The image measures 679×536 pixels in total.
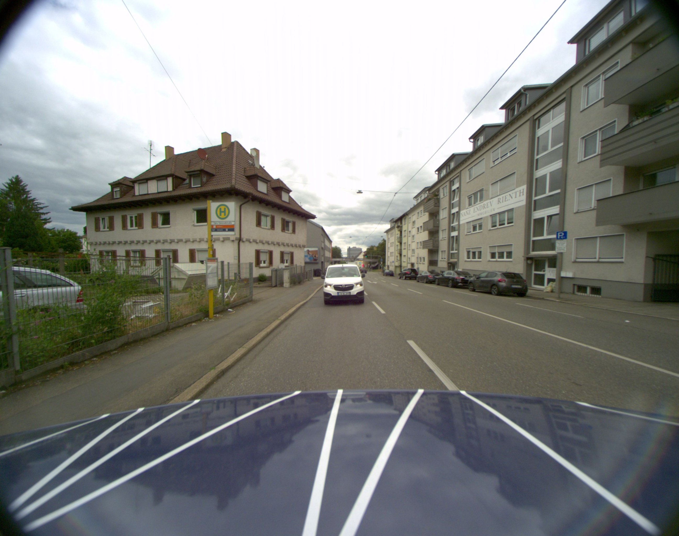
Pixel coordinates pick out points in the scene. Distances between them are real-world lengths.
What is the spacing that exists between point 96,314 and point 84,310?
183 mm

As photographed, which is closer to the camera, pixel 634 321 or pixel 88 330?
pixel 88 330

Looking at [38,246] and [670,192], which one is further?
[38,246]

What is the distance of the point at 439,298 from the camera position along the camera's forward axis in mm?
12738

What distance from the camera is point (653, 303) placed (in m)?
10.3

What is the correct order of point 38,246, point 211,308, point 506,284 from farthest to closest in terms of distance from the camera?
point 38,246, point 506,284, point 211,308

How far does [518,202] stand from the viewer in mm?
17786

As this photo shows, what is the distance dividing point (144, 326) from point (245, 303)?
13.9 feet

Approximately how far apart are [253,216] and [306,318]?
11.8 meters

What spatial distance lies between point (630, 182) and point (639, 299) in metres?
5.39

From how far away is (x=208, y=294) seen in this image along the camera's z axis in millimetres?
7540

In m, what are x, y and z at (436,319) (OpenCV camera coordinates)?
(2.99, 1.53, 7.48)

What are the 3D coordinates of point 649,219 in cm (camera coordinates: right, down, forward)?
(1206, -200, 933)

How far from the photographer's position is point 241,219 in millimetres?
16242

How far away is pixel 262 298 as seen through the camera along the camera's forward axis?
1220 cm

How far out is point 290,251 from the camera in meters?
22.3

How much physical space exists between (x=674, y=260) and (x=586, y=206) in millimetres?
4132

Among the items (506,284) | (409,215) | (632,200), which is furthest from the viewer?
(409,215)

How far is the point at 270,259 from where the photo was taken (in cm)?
1955

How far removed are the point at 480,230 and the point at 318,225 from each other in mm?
26709

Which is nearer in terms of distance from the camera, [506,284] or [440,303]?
[440,303]

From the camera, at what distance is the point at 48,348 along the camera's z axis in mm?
3619

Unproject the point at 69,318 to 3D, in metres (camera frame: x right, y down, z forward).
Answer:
(-4.51, 0.79, 3.97)
